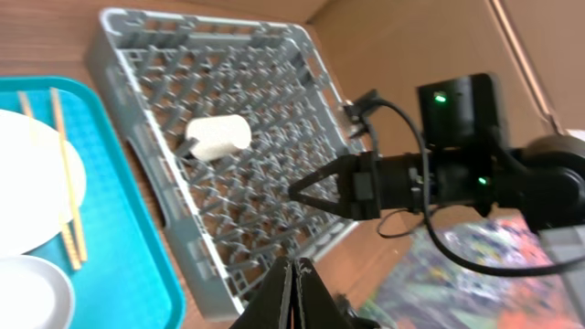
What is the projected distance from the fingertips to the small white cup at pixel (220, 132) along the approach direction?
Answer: 37.2cm.
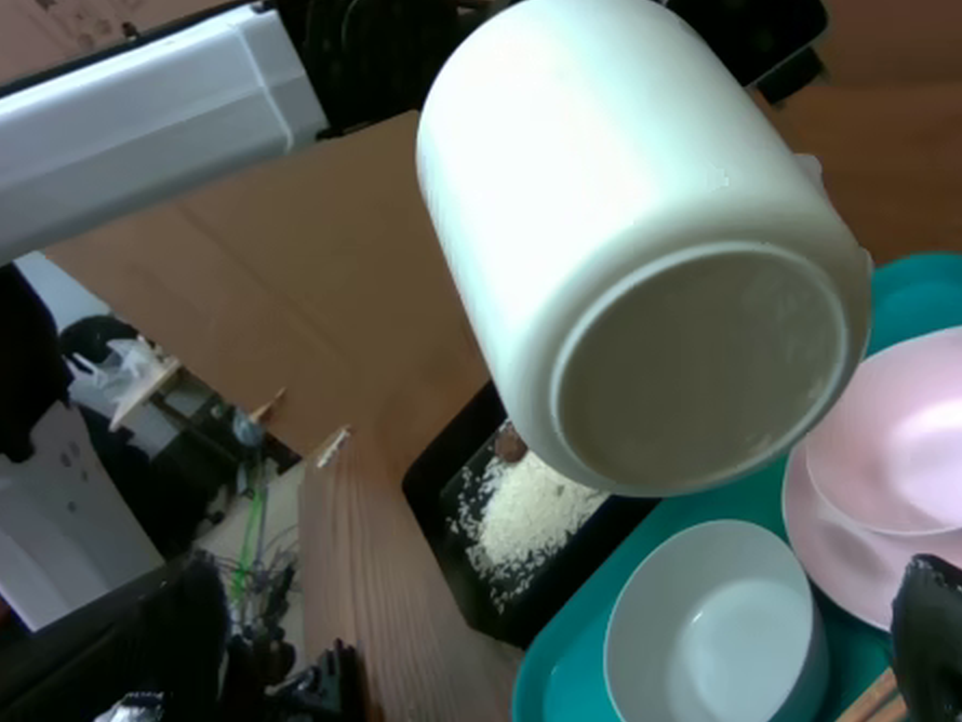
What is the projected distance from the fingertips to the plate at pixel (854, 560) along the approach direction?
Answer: 21.3cm.
